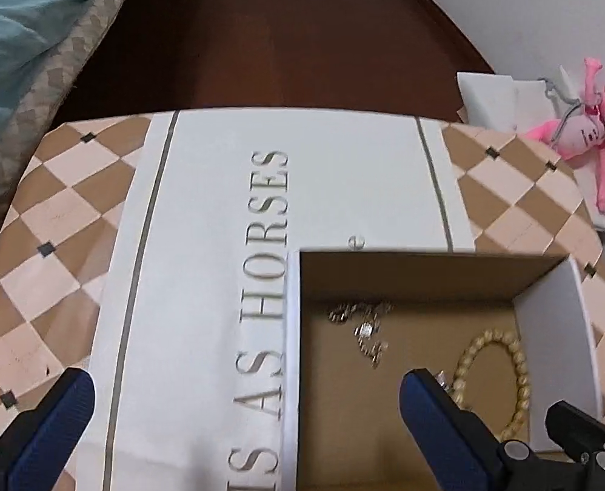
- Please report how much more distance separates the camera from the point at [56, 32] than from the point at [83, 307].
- The point at [56, 32] is 14.3 cm farther back.
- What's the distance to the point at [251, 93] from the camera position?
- 101.4 cm from the camera.
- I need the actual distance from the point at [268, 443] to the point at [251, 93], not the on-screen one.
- roughly 99.9 cm
